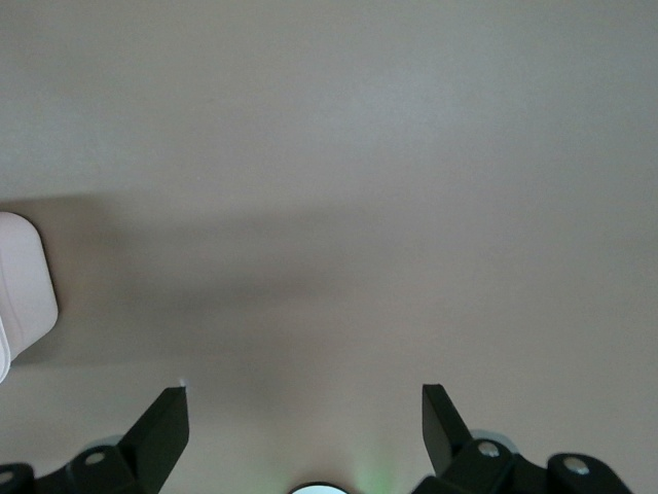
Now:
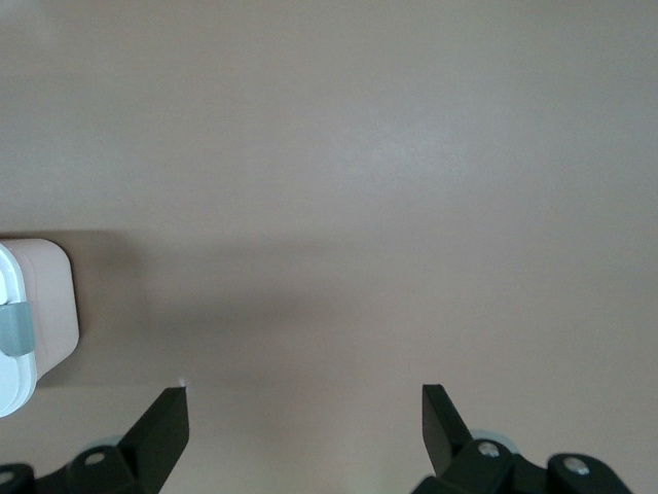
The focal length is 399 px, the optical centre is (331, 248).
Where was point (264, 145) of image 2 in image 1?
[235, 98]
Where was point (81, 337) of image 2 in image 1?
[61, 312]
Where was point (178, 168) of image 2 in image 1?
[144, 128]
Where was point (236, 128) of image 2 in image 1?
[204, 79]
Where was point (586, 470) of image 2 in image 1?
on the gripper
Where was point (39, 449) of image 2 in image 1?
[32, 426]
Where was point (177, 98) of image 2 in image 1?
[135, 49]
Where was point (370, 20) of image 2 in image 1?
out of view
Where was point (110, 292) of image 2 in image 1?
[86, 265]
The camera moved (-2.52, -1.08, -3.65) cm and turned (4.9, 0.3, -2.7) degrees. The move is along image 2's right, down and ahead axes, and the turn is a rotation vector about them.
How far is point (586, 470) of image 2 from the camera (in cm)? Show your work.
In image 1: it moves with the camera, so can't triangulate
Depth by eye ~ 9.2 cm
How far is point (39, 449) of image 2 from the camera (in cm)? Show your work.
In image 1: (32, 426)
Lens distortion: small
With the camera's turn undone = (32, 426) rotated by (-4.9, -0.3, 2.7) degrees = (7, 454)
Parallax in x = 7 - 39 = -32 px
Pixels from centre = 7 - 331 = -324 px
Depth = (focal length * move right - pixels from centre * move ahead) / parallax = (399 * (-2.52) - (-324) * (-3.65)) / (-32) = (-1005.48 - 1182.6) / (-32) = -2188.08 / (-32) = 68.4 cm
